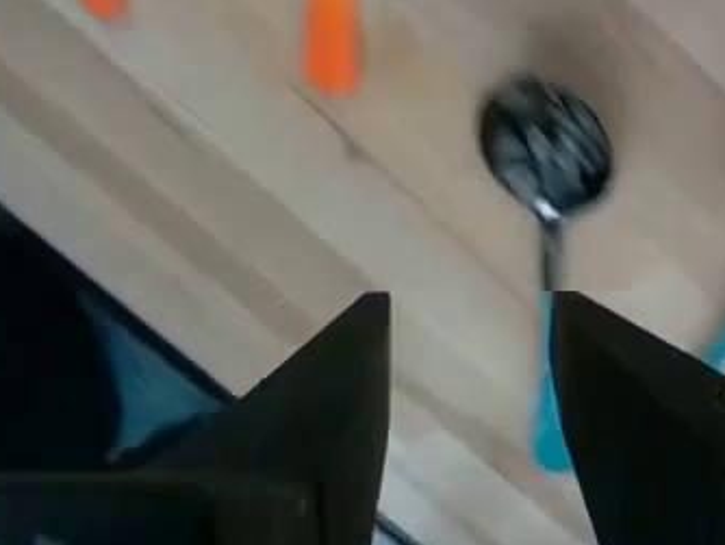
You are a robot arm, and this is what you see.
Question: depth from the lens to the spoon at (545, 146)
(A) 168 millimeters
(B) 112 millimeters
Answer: (A)

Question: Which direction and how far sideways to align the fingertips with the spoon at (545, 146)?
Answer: right 19 millimeters

